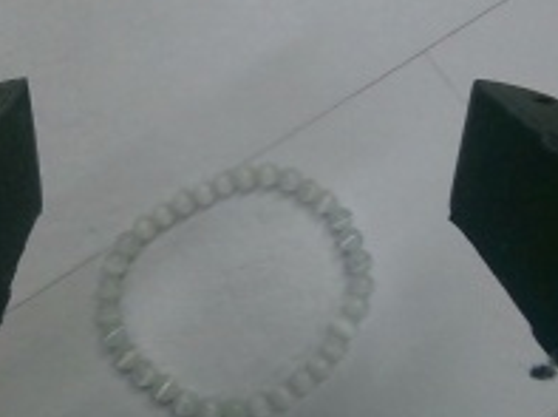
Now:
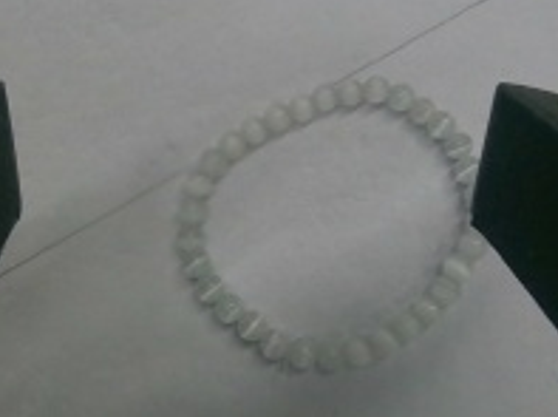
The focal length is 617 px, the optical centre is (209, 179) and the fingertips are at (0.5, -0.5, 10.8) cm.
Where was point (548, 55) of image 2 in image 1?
[416, 137]
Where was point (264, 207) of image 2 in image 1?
[174, 281]
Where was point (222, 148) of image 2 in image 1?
[135, 231]
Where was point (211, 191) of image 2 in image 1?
[126, 269]
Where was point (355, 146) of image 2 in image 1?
[252, 222]
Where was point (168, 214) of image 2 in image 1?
[89, 291]
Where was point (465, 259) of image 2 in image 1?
[352, 319]
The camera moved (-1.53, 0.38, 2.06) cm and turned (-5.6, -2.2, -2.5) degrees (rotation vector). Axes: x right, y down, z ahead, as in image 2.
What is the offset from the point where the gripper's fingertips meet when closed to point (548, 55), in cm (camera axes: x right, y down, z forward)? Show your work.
Match in image 1: (416, 137)
Lens distortion: small
Corrected for the turn = (416, 137) rotated by (5.6, 2.2, 2.5) degrees = (448, 85)
Parallax in x = 448 - 548 = -100 px
Pixels from centre = 448 - 209 = 239 px
Depth = (focal length × move right - pixels from centre × move ahead) / parallax = (617 × (-1.53) - 239 × 2.06) / (-100) = (-944.01 - 492.34) / (-100) = -1436.35 / (-100) = 14.4 cm
Right of the camera = (x - centre x) × depth / focal length = (548 - 209) × 14.4 / 617 = 7.9 cm
Down from the camera = (y - centre y) × depth / focal length = (55 - 179) × 14.4 / 617 = -2.9 cm
From the fingertips = (right, down, depth) - fingertips = (7.9, -2.9, 14.4) - (0.5, -0.5, 10.8) = (7.4, -2.4, 3.6) cm
Is that point where the fingertips would close? no
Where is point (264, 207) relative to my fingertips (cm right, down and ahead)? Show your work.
Match in image 1: (174, 281)
Lens distortion: small
Corrected for the turn = (174, 281) rotated by (5.6, 2.2, 2.5) degrees = (195, 219)
Parallax in x = 195 - 264 = -69 px
Pixels from centre = 195 - 209 = -14 px
Depth = (focal length × move right - pixels from centre × move ahead) / parallax = (617 × (-1.53) - (-14) × 2.06) / (-69) = (-944.01 - (-28.84)) / (-69) = -915.17 / (-69) = 13.3 cm
Right of the camera = (x - centre x) × depth / focal length = (264 - 209) × 13.3 / 617 = 1.2 cm
Down from the camera = (y - centre y) × depth / focal length = (207 - 179) × 13.3 / 617 = 0.6 cm
From the fingertips = (right, down, depth) - fingertips = (1.2, 0.6, 13.3) - (0.5, -0.5, 10.8) = (0.7, 1.1, 2.5) cm
Is that point where the fingertips would close? no
